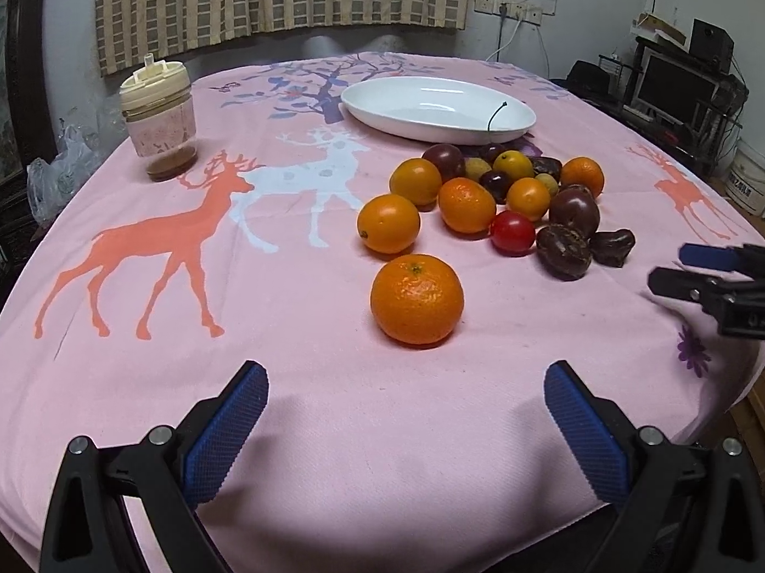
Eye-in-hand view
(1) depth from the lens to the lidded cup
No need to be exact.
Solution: 240 millimetres
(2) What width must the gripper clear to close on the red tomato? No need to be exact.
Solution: 32 millimetres
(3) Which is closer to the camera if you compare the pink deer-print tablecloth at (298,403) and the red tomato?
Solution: The pink deer-print tablecloth
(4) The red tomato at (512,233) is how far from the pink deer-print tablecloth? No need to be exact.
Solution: 164 millimetres
